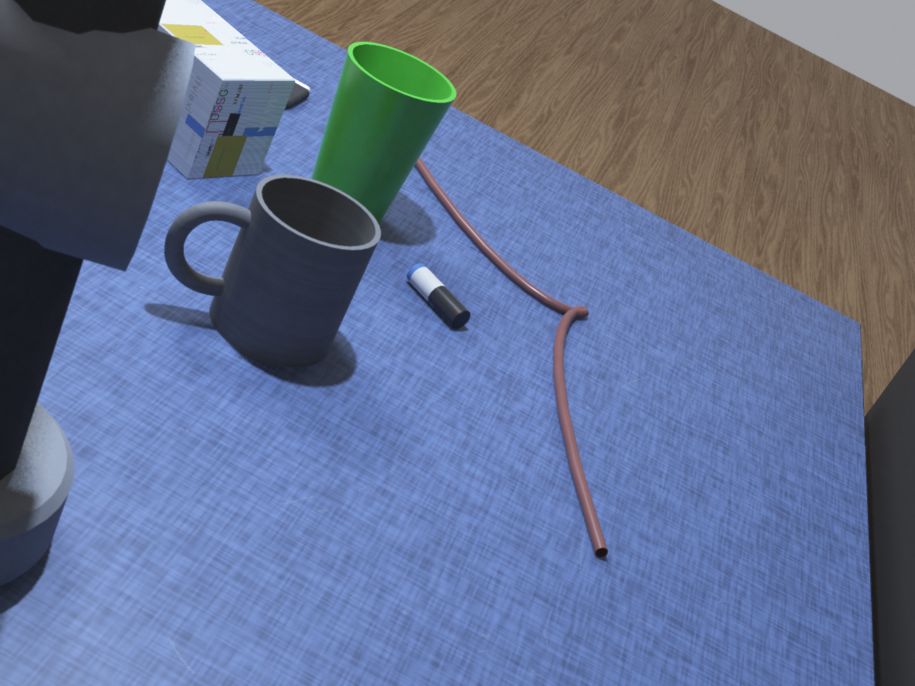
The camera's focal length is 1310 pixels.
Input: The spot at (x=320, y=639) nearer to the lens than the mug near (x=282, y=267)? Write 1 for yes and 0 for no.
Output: 1
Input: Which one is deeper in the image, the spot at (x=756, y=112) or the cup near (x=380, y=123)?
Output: spot at (x=756, y=112)
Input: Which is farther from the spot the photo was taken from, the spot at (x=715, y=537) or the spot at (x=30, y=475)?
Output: spot at (x=715, y=537)
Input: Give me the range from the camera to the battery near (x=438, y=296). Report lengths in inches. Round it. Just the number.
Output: 32
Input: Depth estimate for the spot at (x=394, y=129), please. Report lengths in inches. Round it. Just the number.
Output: 32
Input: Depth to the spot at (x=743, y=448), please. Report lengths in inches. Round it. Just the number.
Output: 33
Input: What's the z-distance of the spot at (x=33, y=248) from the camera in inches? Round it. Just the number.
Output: 17
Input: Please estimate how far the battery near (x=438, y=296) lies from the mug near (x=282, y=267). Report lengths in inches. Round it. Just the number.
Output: 6
